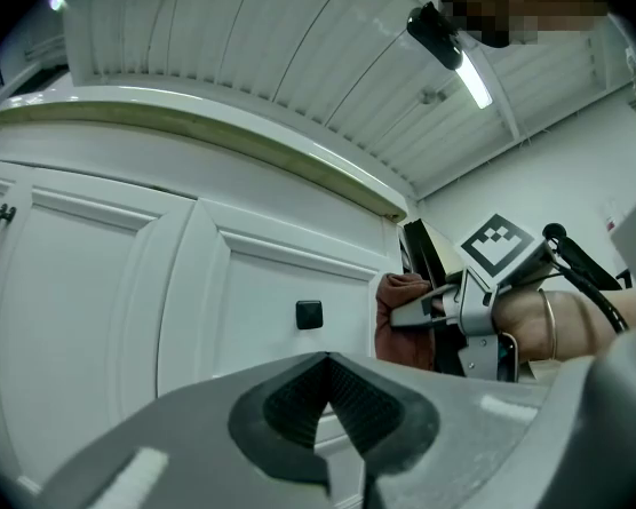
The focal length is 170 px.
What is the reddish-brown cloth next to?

The cloth is next to the white cabinet door, at the tip of the gripper on the right.

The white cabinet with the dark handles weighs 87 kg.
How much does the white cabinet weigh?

The white cabinet weighs 87 kg.

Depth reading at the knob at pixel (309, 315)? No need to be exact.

approximately 7 inches

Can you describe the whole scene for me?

A wide-angle view from a gripper looks up at a white cabinet with panelled doors and dark handles. On the right, a person's arm reaches in with another gripper device that carries a black and white marker and holds a reddish-brown cloth. Above are a pale ceiling with panel lines and a bright light.

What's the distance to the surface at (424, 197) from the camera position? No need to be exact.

approximately 103 inches

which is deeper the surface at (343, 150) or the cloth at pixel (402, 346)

the surface at (343, 150)

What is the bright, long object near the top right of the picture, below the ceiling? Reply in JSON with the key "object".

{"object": "light"}

